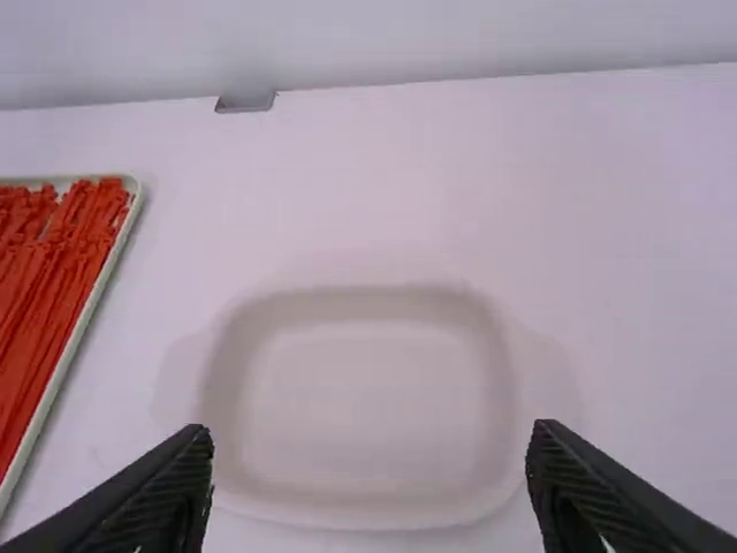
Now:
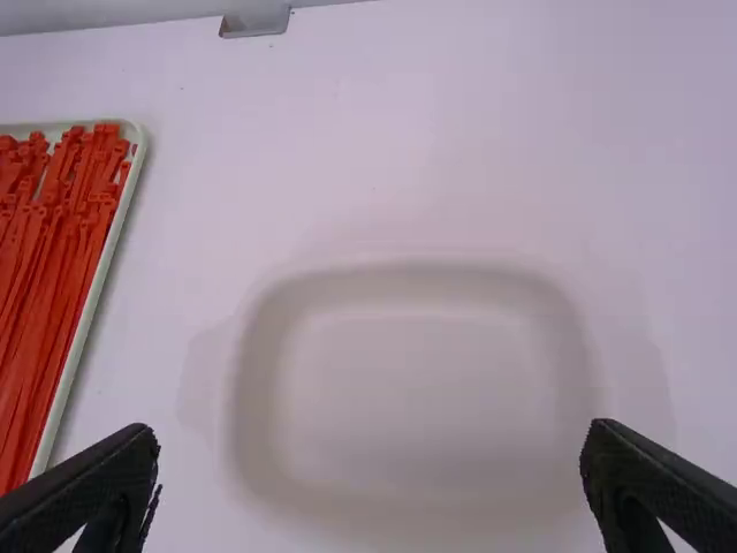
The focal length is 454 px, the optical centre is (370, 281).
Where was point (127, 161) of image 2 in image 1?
[126, 208]
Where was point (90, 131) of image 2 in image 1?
[95, 183]
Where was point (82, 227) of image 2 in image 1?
[80, 260]
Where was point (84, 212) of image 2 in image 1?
[83, 248]
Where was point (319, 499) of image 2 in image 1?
[276, 489]
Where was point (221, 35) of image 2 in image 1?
[216, 110]
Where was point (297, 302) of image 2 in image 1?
[266, 319]
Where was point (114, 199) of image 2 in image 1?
[111, 238]
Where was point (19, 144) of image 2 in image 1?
[31, 194]
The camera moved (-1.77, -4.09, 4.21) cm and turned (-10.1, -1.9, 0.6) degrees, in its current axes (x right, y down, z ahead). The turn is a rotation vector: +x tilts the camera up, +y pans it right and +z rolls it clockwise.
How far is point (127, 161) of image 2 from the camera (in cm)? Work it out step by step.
Match in image 1: (126, 208)
Lens distortion: small
Corrected for the turn = (126, 208) rotated by (10.1, 1.9, -0.6) degrees = (134, 127)
Disparity in y = 127 - 161 = -34 px
Pixels from centre = 127 - 281 = -154 px
Depth = (focal length * move down - pixels from centre * move ahead) / disparity = (454 * (-4.09) - (-154) * 4.21) / (-34) = (-1856.86 - (-648.34)) / (-34) = -1208.52 / (-34) = 35.5 cm
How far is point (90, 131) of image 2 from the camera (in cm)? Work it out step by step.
Match in image 1: (95, 183)
Lens distortion: small
Corrected for the turn = (95, 183) rotated by (10.1, 1.9, -0.6) degrees = (99, 101)
Disparity in y = 101 - 131 = -30 px
Pixels from centre = 101 - 281 = -180 px
Depth = (focal length * move down - pixels from centre * move ahead) / disparity = (454 * (-4.09) - (-180) * 4.21) / (-30) = (-1856.86 - (-757.8)) / (-30) = -1099.06 / (-30) = 36.6 cm
